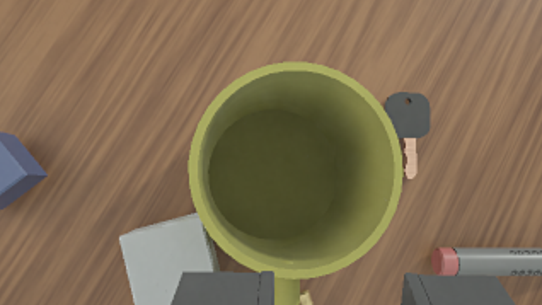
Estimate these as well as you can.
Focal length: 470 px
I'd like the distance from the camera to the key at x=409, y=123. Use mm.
253
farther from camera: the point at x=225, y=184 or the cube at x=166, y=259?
point at x=225, y=184
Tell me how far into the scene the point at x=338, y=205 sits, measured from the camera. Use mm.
227
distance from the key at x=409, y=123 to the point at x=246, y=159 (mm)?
92
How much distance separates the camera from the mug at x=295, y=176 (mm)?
244
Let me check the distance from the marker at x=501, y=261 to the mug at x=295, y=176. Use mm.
117
